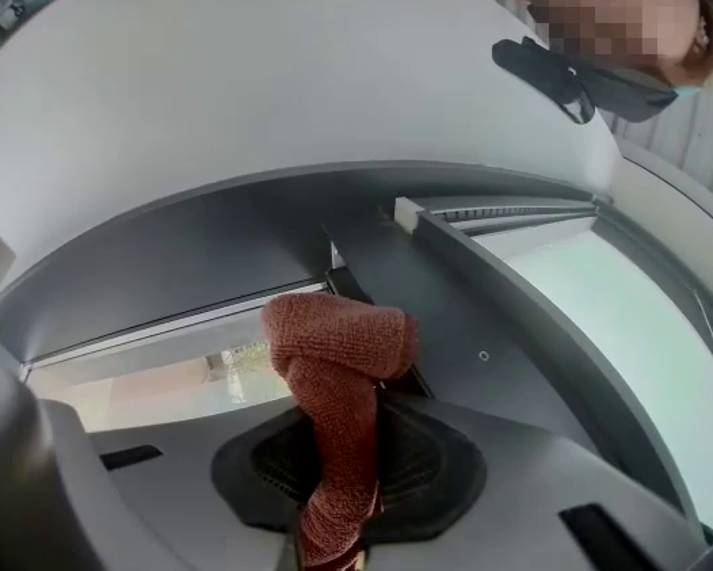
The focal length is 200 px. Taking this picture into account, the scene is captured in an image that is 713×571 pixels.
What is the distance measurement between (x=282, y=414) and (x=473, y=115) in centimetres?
36.9

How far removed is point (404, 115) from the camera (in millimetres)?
192

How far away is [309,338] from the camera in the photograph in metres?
0.082

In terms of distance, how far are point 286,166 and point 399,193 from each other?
0.119m

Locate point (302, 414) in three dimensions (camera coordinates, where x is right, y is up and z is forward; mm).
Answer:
(-22, -54, 76)

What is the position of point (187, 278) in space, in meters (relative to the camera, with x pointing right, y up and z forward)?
(-0.170, 0.007, 0.173)

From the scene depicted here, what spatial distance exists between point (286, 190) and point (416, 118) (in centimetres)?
17.5

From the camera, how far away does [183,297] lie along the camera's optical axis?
18.0cm

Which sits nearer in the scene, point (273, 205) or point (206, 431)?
point (206, 431)

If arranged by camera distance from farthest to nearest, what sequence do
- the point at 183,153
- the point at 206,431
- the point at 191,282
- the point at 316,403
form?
the point at 191,282
the point at 183,153
the point at 316,403
the point at 206,431

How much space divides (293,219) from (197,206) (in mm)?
88

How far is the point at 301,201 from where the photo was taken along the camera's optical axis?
0.590 ft

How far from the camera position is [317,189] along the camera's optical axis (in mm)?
179

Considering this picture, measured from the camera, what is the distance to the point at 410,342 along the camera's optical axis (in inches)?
3.40

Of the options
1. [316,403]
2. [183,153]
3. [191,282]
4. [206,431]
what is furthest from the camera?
[191,282]

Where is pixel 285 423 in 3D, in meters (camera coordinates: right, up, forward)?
(-0.027, -0.052, 0.066)

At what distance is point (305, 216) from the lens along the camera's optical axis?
18.9 cm

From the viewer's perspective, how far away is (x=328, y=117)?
170mm

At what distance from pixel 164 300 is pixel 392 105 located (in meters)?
0.324

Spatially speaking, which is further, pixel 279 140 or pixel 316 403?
pixel 279 140

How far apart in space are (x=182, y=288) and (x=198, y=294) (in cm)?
1.8

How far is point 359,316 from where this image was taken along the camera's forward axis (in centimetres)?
8.8

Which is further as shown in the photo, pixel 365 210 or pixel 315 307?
pixel 365 210
